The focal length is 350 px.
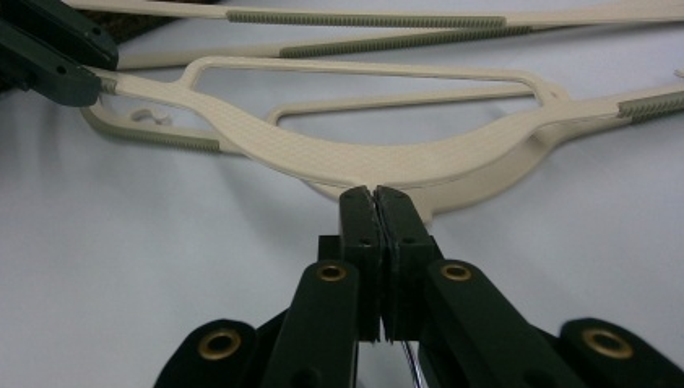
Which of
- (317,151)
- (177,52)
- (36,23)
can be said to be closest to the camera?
(317,151)

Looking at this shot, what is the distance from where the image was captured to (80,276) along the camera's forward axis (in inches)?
6.33

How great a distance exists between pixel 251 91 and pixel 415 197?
0.12m

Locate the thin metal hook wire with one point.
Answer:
(408, 357)

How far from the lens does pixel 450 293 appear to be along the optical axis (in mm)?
64

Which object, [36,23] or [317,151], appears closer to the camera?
[317,151]

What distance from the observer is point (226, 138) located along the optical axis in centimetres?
11.1

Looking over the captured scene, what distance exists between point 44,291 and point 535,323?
208 mm

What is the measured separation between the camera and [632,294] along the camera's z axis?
0.13 m

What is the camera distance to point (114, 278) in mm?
158

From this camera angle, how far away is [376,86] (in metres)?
0.20

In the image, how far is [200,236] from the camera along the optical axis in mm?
164

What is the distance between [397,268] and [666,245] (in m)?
0.13

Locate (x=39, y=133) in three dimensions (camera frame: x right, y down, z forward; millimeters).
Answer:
(-186, -37, 215)

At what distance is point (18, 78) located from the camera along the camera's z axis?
127 mm

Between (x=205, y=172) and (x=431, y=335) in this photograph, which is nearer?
(x=431, y=335)

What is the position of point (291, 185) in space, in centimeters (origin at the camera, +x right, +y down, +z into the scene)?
(-2.4, -0.4, 17.1)

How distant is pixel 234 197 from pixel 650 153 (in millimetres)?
191
